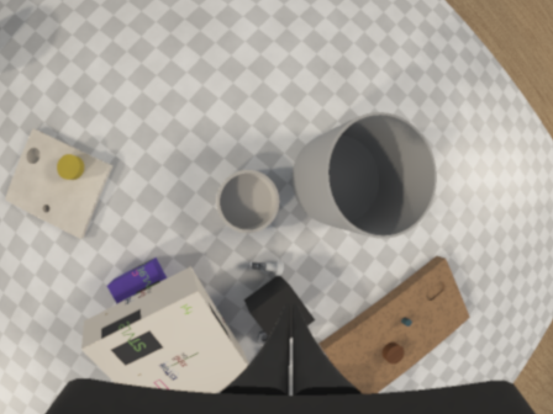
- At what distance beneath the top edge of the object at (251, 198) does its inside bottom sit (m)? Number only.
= 0.02
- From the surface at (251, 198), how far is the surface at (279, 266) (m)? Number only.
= 0.07
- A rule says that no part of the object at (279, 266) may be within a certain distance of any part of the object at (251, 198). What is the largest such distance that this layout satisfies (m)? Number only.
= 0.03
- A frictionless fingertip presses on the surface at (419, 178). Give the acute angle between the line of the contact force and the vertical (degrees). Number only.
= 90
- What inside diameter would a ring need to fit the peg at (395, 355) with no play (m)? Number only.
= 0.02
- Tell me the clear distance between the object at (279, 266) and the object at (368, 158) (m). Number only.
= 0.05
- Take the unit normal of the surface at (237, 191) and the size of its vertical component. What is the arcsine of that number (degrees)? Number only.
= 90
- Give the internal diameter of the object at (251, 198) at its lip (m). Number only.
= 0.05
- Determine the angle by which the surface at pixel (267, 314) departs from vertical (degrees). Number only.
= 90
